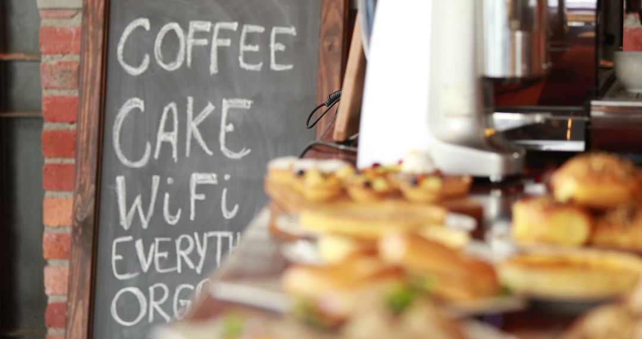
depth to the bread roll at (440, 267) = 145cm
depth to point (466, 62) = 248cm
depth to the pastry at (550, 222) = 170cm
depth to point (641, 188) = 185cm
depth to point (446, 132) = 250cm
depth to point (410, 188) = 199cm
